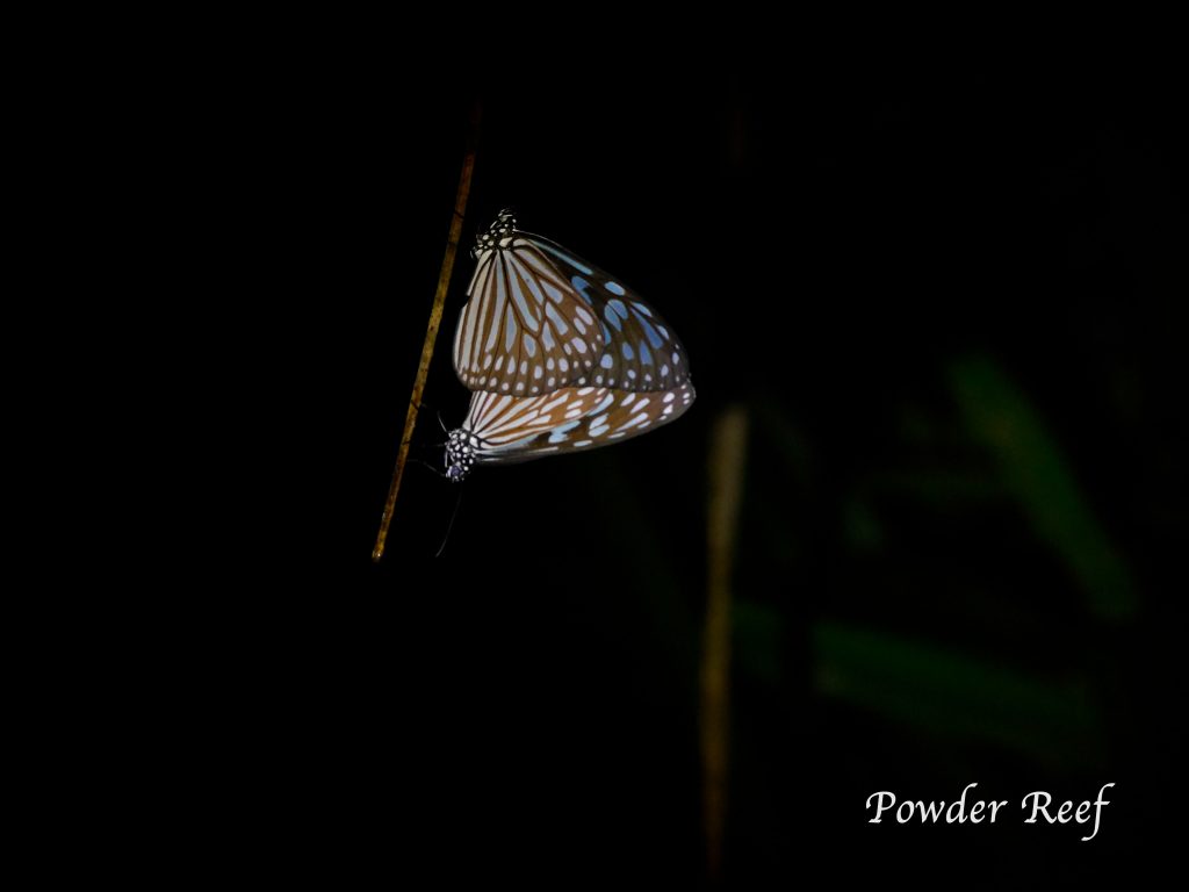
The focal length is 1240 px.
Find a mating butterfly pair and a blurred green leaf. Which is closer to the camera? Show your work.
Mating butterfly pair: pixel (555, 355), depth ≈ 22.6 cm
Blurred green leaf: pixel (957, 696), depth ≈ 36.5 cm
Depths: 22.6 < 36.5
Closer: mating butterfly pair
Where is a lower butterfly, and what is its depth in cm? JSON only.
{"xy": [555, 424], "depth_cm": 24.0}
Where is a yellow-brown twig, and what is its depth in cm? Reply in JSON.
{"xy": [719, 624], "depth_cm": 29.0}
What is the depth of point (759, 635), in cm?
37.6
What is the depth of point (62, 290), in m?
0.276
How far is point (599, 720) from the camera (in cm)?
40.5
